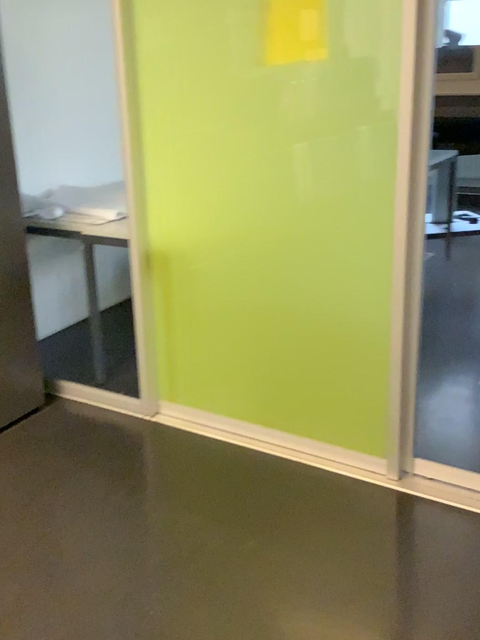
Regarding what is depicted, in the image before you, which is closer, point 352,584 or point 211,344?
point 352,584

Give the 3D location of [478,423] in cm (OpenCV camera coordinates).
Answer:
(91, 39, 288)

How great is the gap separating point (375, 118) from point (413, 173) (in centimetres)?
20

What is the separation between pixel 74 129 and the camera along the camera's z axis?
12.4ft

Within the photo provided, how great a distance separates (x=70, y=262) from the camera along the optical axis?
393cm

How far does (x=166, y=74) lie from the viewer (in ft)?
8.11

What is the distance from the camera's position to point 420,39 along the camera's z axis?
208 cm

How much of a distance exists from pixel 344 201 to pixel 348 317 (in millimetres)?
387

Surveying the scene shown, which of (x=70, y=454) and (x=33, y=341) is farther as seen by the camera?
(x=33, y=341)

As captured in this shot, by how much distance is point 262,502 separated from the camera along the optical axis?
2434 millimetres

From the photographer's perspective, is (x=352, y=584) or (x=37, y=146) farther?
(x=37, y=146)

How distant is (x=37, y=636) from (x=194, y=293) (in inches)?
49.8

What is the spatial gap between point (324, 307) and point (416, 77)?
0.79m

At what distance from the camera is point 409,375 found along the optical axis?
2386 millimetres

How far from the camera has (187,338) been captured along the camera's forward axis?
9.17 ft

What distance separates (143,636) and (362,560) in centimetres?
66

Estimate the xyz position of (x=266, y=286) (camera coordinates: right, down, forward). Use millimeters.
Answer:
(92, -117, 2551)

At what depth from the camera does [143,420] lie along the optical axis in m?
2.98

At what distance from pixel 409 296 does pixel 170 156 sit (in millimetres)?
969

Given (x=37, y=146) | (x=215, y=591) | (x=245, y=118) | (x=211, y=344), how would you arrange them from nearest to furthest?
(x=215, y=591), (x=245, y=118), (x=211, y=344), (x=37, y=146)

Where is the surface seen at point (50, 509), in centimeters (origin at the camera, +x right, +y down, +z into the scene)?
(-62, 62, 242)

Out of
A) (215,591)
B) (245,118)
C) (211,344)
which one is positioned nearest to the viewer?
(215,591)

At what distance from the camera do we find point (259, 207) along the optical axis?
246 cm
